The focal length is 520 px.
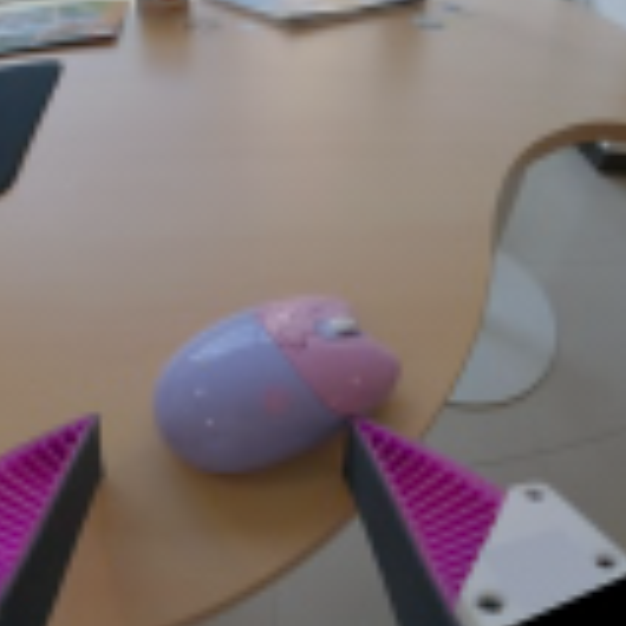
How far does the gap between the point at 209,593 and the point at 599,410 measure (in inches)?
51.94

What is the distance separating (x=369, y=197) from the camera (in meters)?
0.33

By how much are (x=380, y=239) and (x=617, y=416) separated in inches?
48.59

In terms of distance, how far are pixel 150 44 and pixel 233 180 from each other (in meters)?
0.29

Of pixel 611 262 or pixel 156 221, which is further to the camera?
pixel 611 262

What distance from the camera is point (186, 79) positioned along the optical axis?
16.95 inches

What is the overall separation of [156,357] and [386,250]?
0.14 meters

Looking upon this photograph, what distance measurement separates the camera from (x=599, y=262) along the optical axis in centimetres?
158.9

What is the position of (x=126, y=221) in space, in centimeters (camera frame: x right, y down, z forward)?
(-11.0, -5.3, 29.0)

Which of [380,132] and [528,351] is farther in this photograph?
[528,351]

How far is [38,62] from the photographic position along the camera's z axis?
1.464 ft

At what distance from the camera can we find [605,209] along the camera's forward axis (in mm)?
1825

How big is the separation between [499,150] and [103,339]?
334 millimetres

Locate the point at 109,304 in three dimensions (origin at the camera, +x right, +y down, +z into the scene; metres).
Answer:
(-0.101, -0.003, 0.246)

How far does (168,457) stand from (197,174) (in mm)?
201

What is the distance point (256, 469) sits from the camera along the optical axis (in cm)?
19.8

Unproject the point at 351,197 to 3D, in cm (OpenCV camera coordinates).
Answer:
(2.6, -7.3, 32.8)

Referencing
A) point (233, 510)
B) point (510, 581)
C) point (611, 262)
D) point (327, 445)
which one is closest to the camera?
point (510, 581)

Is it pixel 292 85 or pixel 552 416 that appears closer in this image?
pixel 292 85

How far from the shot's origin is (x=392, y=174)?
35.1 centimetres

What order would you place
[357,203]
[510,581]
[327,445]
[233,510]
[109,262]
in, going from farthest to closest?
[357,203] > [109,262] > [327,445] > [233,510] > [510,581]

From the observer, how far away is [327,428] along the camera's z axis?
7.61 inches

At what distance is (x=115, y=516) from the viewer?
0.18m
